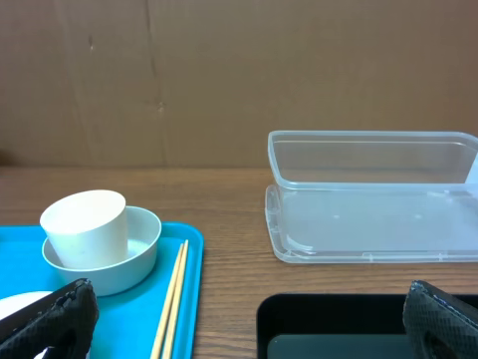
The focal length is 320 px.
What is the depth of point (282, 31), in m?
0.533
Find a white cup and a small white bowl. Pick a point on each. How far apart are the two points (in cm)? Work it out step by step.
White cup: pixel (83, 220), depth: about 31.3 cm
Small white bowl: pixel (114, 278), depth: about 32.0 cm
Gap across the image: about 6.4 cm
Depth gap = 32.0 - 31.3 = 0.7 cm
Straight-line distance = sqrt(gap across the image^2 + depth gap^2) = sqrt(6.4^2 + 0.7^2) = 6.4 cm
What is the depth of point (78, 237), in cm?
29.3
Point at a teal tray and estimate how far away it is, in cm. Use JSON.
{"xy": [11, 272], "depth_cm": 36.4}
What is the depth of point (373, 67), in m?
0.559
